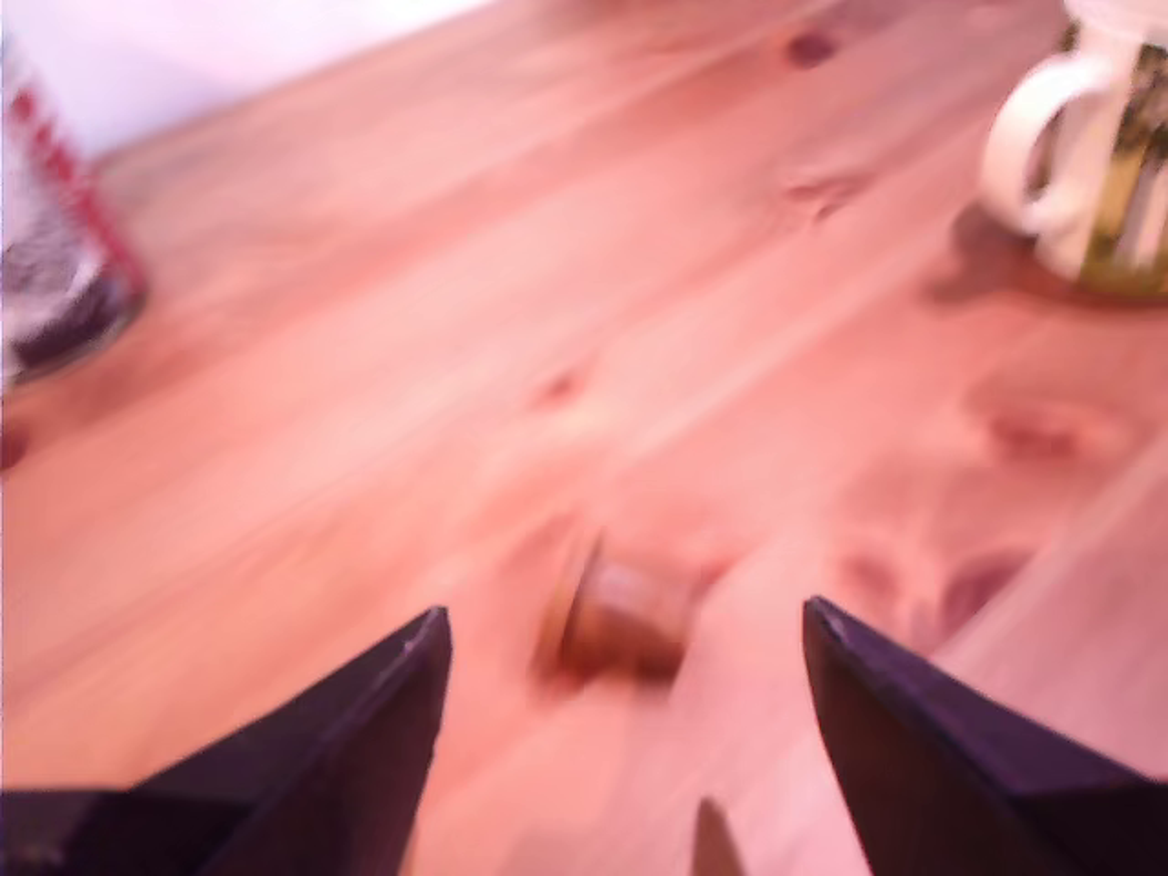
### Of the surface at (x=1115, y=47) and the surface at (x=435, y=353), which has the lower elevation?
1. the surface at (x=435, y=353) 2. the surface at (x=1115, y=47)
1

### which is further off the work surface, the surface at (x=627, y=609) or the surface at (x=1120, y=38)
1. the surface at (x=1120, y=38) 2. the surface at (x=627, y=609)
1

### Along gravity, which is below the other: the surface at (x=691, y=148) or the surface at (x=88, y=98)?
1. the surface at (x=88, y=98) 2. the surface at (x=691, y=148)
2

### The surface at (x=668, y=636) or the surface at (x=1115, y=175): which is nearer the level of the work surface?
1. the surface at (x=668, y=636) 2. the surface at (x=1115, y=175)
1

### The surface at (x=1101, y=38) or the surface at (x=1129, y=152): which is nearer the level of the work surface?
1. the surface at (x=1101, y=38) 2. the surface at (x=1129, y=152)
2

